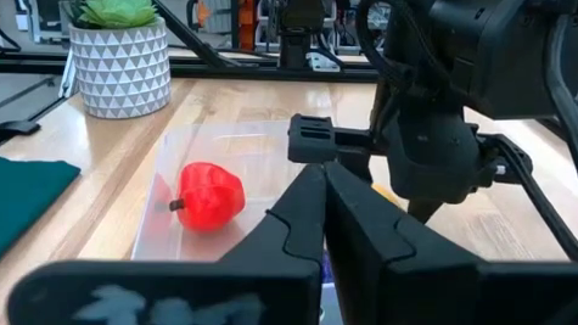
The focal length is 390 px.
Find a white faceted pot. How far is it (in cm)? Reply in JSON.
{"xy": [119, 56], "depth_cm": 52.9}
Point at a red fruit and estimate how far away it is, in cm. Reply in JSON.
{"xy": [209, 202], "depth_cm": 32.7}
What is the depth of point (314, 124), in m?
0.320
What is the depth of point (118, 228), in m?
0.354
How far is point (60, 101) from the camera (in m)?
0.620
